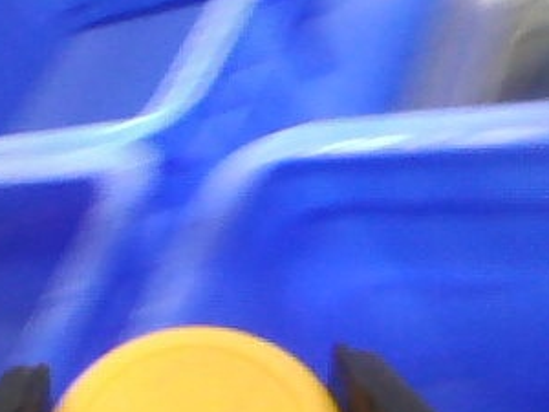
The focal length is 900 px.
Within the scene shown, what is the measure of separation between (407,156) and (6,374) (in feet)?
0.687

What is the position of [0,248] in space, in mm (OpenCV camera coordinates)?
(-154, 24, 496)

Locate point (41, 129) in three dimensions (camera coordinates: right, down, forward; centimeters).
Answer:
(-19.9, -6.6, 75.4)

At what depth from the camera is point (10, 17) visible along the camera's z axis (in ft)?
2.615

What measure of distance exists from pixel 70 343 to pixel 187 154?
4.04 inches

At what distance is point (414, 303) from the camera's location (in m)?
0.375

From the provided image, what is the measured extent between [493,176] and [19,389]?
215mm

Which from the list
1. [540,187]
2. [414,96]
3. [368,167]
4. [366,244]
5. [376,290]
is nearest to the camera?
[540,187]

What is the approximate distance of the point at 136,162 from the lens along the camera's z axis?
37.8cm

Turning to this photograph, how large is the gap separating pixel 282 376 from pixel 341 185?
23.0cm

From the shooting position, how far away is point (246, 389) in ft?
0.317

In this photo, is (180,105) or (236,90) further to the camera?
(236,90)

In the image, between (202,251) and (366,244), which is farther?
(366,244)

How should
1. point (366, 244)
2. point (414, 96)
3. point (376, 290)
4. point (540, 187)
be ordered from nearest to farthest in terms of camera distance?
point (540, 187) < point (366, 244) < point (376, 290) < point (414, 96)

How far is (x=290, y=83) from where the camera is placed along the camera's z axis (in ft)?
1.485

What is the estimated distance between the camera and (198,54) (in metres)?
0.406

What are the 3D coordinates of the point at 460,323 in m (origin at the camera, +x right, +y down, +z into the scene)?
(0.074, 0.047, 0.375)

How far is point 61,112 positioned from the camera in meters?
0.753

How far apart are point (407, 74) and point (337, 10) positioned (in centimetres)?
8.4

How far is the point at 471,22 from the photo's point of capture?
1.851ft

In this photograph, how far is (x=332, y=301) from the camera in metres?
0.368

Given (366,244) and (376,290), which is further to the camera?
(376,290)

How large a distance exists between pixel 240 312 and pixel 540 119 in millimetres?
120
